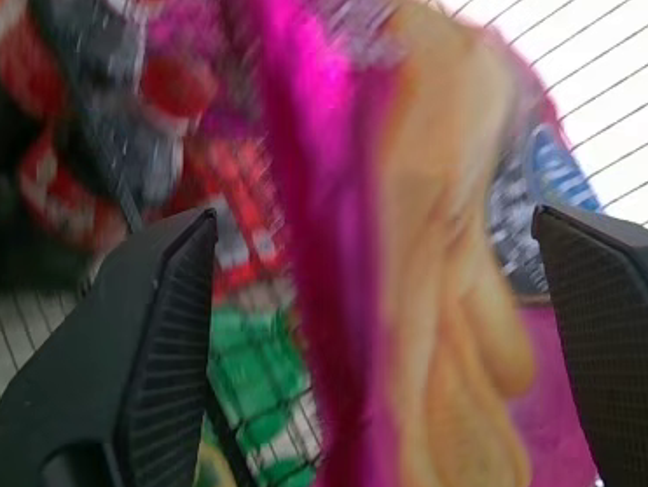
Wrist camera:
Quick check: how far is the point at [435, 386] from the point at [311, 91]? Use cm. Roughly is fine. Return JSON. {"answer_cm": 5}
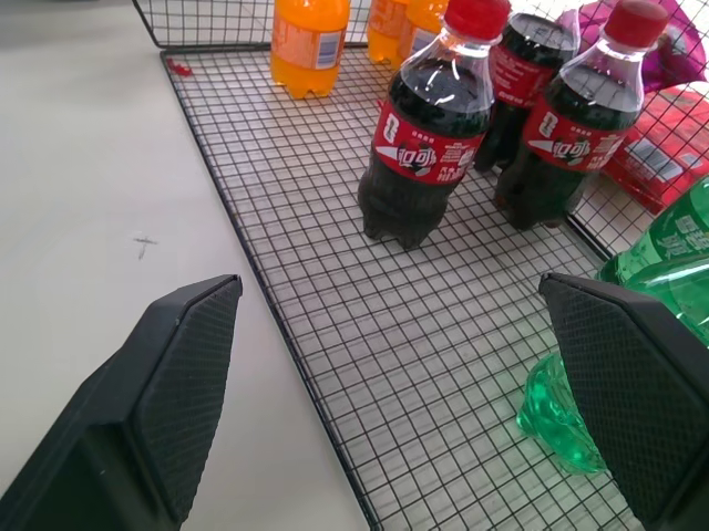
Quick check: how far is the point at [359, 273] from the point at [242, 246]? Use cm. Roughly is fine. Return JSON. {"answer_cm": 8}
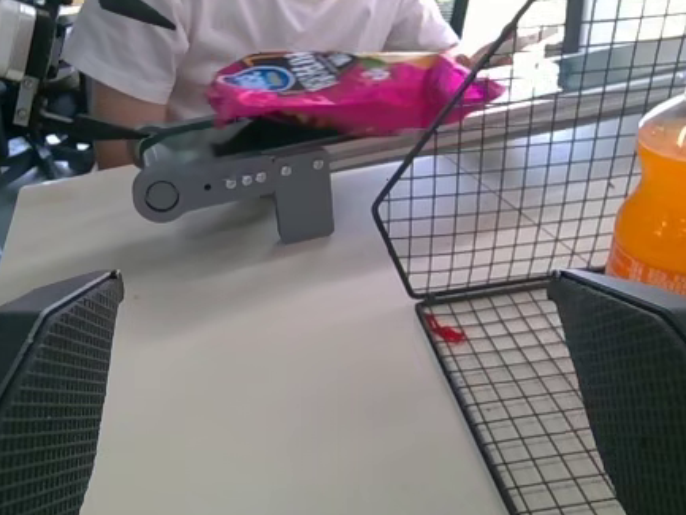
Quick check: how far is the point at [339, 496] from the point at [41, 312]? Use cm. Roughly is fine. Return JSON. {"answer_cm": 23}
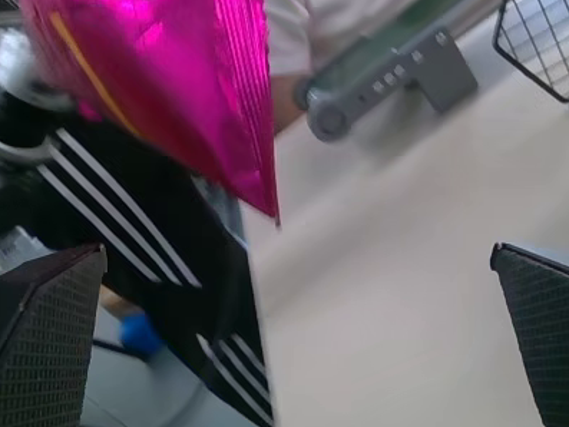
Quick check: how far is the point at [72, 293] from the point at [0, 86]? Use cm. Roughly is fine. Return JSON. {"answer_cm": 34}
